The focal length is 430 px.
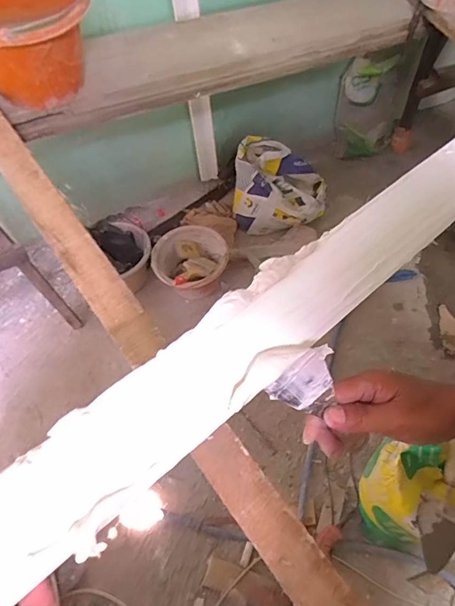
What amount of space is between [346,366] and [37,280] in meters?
0.995

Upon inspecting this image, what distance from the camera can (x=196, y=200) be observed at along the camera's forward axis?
180.0 centimetres

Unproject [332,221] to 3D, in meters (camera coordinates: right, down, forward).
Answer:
(0.479, -0.369, 1.873)

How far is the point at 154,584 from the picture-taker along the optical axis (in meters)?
1.122

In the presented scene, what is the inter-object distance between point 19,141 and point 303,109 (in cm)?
132.1

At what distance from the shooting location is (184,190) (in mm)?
1769

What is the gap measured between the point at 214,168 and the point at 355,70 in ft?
2.208

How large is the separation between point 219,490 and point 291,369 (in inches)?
9.14

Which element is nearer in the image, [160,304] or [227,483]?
[227,483]

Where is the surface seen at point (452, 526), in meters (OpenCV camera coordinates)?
(0.450, 0.447, 0.805)

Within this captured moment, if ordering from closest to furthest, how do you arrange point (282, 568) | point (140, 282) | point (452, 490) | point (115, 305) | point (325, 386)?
point (325, 386) → point (282, 568) → point (115, 305) → point (452, 490) → point (140, 282)

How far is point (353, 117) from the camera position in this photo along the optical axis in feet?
5.789

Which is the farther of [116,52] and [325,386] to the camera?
[116,52]

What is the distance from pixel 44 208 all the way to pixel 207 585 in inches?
38.49

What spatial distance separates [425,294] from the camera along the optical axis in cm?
150.5

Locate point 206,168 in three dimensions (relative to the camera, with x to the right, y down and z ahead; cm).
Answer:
(-7.1, -52.9, 171.5)

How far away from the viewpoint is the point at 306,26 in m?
1.094

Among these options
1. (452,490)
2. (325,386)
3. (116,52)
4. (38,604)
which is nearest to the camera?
(38,604)

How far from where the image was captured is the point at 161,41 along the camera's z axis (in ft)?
3.165

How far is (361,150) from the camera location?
1876 millimetres

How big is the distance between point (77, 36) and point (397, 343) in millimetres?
1203

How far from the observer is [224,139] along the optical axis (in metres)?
1.873

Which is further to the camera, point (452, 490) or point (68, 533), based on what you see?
point (452, 490)
